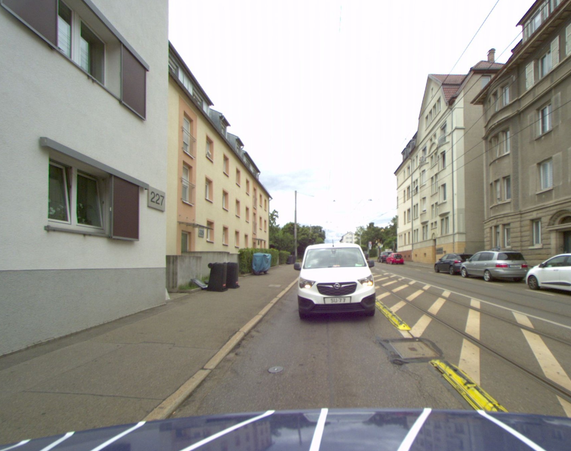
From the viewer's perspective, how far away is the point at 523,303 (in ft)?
26.2

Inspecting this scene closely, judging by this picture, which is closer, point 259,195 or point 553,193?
point 553,193

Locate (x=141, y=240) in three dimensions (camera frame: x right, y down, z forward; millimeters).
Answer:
(-3264, 386, 7584)

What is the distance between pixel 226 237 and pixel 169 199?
8.73 metres

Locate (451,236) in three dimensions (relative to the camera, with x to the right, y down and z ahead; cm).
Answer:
(1581, 100, 2709)

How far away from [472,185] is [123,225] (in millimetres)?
28444

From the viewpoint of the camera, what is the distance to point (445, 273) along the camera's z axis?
64.0 ft

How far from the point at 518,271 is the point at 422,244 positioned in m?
23.4

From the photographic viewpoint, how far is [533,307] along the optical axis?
7.44m

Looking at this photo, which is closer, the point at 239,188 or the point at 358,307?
the point at 358,307

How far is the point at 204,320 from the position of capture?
7.34 metres

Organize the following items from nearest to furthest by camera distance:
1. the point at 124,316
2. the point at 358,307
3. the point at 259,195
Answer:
1. the point at 358,307
2. the point at 124,316
3. the point at 259,195

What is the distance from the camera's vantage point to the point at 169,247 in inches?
596

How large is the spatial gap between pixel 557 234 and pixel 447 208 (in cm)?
1350

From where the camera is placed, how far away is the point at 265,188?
3571 cm

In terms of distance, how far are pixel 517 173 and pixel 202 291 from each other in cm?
1985

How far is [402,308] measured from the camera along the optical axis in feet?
26.1

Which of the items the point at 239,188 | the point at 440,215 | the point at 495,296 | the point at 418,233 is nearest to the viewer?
the point at 495,296

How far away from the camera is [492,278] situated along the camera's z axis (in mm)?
13692

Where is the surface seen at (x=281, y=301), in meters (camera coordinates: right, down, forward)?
(-0.08, 2.66, 10.43)

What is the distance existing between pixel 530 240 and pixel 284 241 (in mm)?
32216

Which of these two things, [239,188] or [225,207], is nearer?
[225,207]

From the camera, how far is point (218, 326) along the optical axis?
683cm
